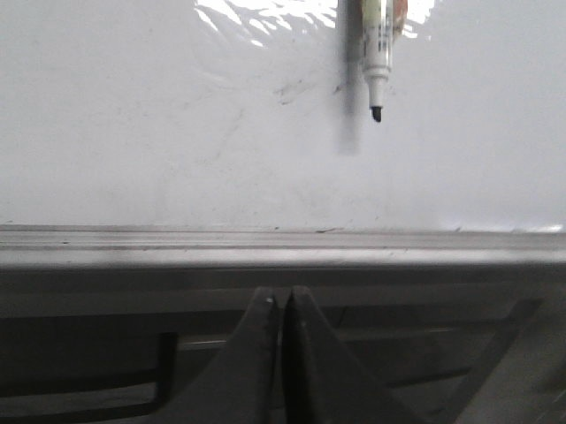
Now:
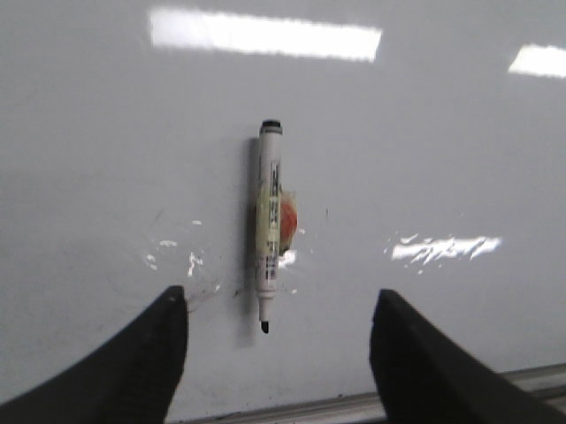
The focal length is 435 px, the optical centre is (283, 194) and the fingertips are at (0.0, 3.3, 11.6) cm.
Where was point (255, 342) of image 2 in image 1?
[359, 149]
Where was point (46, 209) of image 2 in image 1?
out of view
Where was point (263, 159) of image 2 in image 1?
out of view
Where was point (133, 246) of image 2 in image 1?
[220, 14]
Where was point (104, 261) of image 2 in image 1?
[189, 28]
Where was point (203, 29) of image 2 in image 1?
out of view
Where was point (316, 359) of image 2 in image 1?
[429, 179]
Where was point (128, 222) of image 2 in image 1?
out of view
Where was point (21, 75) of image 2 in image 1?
out of view
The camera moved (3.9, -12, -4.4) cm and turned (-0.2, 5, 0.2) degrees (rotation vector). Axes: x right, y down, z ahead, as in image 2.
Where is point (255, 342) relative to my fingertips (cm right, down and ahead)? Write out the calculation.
In image 1: (359, 149)
Lens distortion: small
Without the rotation = (359, 149) rotated by (0.2, -5, -0.2) degrees = (320, 148)
Parallax in y = 148 − 342 = -194 px
Pixels from centre = 148 − 194 = -46 px
Depth = (focal length × move down − pixels from centre × move ahead) / parallax = (435 × (-12) − (-46) × (-4.4)) / (-194) = (-5220 − 202.4) / (-194) = -5422.4 / (-194) = 28.0 cm
Right of the camera = (x − centre x) × depth / focal length = (255 − 283) × 28.0 / 435 = -1.8 cm
Down from the camera = (y − centre y) × depth / focal length = (342 − 194) × 28.0 / 435 = 9.5 cm
Offset = (right, down, depth) − fingertips = (-1.8, 9.5, 28.0) − (0.0, 3.3, 11.6) = (-1.8, 6.2, 16.4) cm
Between the fingers? no
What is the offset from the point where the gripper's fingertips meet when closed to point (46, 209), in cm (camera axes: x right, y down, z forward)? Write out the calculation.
In image 1: out of view, so can't triangulate
Estimated depth ≈ 24.6 cm
Right of the camera ≈ -13.2 cm
Down from the camera ≈ 0.9 cm
Offset = (right, down, depth) − fingertips = (-13.2, 0.9, 24.6) − (0.0, 3.3, 11.6) = (-13.2, -2.4, 13.0) cm
Between the fingers? no
